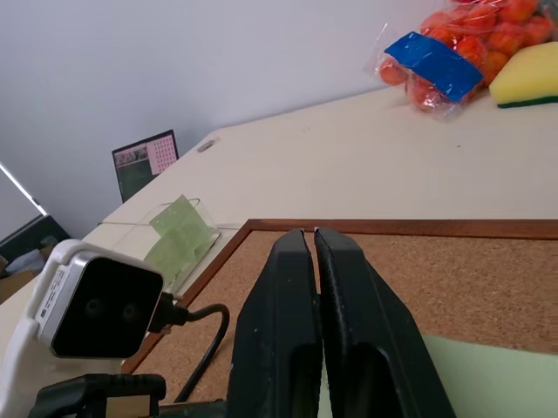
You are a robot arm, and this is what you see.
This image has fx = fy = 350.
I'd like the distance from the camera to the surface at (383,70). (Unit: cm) I'd estimate 44.7 centimetres.
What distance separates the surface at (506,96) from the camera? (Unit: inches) Close to 13.3 inches.
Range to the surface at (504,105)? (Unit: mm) About 355 millimetres.
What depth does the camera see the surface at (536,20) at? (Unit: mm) 364 millimetres from the camera.
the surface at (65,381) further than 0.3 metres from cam No.
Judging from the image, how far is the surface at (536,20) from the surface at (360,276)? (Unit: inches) It comes to 17.6 inches.
